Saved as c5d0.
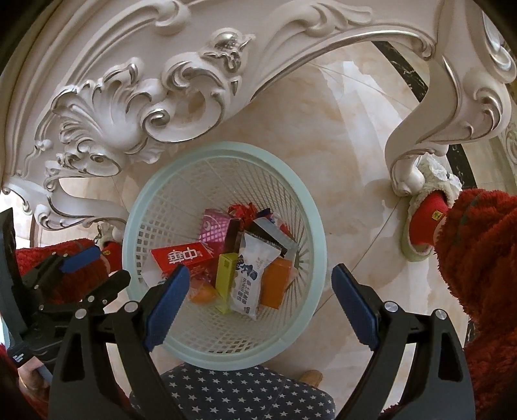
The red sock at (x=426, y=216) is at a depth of 10.0 inches.
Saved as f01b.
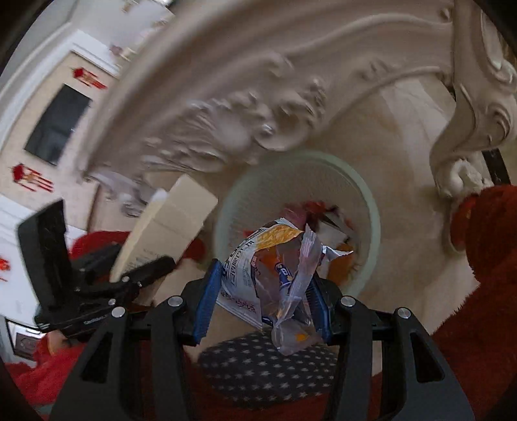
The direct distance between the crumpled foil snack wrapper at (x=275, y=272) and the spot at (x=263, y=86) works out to 5.8 inches.
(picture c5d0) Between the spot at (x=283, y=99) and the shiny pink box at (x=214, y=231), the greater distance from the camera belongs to the spot at (x=283, y=99).
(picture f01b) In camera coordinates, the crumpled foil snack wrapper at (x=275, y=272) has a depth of 4.0 inches.
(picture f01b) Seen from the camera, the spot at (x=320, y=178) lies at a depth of 11.7 inches.
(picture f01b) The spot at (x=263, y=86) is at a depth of 5.7 inches.
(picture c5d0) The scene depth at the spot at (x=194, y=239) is 13.3 inches.
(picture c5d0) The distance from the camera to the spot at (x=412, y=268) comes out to 12.6 inches.
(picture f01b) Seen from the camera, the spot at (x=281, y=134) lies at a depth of 8.1 inches.
